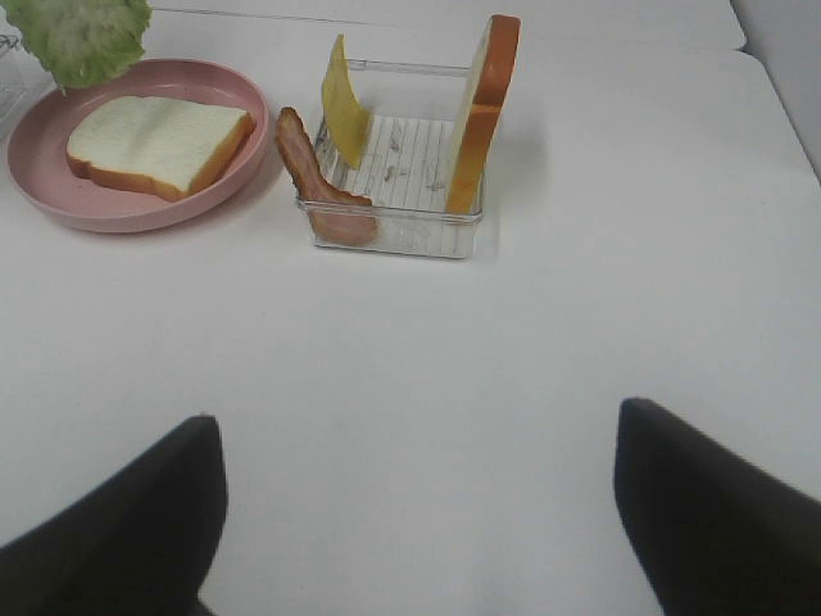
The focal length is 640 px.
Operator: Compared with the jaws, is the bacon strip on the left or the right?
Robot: Left.
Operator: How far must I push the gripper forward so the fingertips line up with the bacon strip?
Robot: 34.6 cm.
